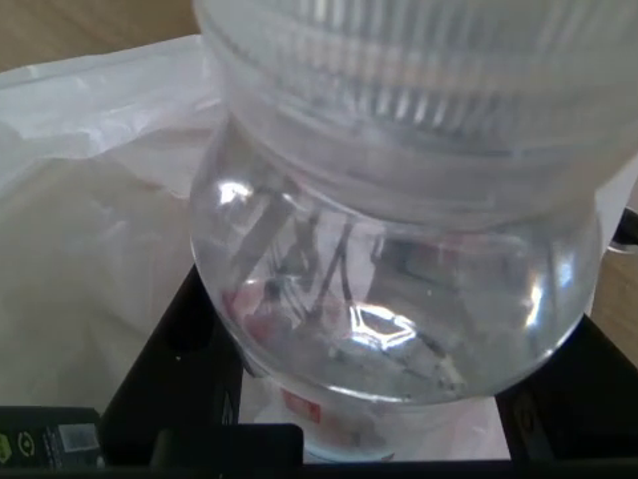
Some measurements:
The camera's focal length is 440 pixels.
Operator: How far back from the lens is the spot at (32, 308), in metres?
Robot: The camera is 0.212 metres from the spot at (32, 308).
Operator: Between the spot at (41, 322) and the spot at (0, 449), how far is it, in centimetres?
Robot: ~9.2 centimetres
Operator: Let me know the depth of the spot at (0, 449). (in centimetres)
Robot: The depth is 13.0 centimetres.
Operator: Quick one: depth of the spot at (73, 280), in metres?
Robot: The depth is 0.217 metres.
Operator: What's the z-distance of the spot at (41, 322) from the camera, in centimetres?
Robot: About 21.1 centimetres from the camera.
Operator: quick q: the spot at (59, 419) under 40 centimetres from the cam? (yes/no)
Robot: yes
